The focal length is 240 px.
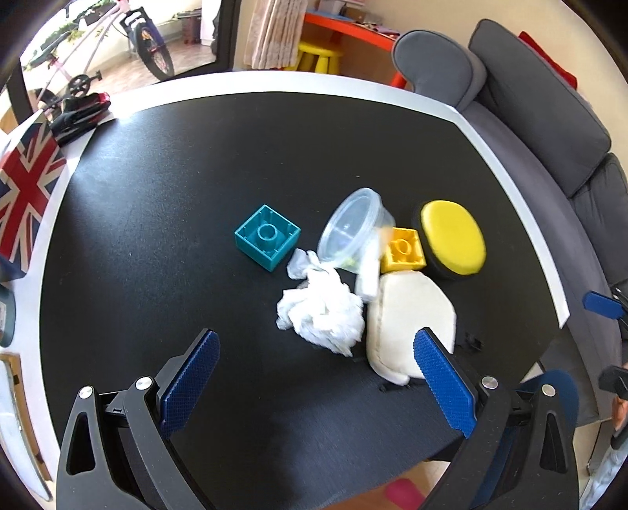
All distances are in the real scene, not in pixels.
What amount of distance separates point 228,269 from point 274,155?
124mm

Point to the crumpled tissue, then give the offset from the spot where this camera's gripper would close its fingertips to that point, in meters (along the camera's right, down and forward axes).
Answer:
(320, 314), offset (0.002, -0.008, 0.004)

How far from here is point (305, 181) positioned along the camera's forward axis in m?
0.208

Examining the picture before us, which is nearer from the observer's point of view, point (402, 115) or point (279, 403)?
point (279, 403)

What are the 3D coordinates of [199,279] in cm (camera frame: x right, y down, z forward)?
(-8.1, 0.9, 15.3)

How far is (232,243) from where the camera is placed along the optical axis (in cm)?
16.9

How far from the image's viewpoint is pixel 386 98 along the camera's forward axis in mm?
337

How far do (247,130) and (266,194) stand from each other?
0.320 ft

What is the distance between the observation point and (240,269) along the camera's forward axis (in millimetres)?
163

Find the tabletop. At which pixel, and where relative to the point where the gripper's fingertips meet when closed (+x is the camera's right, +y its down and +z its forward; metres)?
[157,196], offset (-0.138, -0.095, 0.039)

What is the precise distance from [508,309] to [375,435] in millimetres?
205

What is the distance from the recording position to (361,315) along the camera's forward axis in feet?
0.500

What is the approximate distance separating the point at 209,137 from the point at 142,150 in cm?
7.7

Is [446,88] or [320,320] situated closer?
[320,320]

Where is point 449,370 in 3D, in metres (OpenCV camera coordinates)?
(0.050, 0.039, 0.074)

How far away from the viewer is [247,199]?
187 mm

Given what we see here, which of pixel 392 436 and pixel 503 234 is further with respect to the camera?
pixel 503 234

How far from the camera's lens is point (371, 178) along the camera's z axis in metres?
0.230

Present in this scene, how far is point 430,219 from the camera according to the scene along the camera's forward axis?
0.179 m
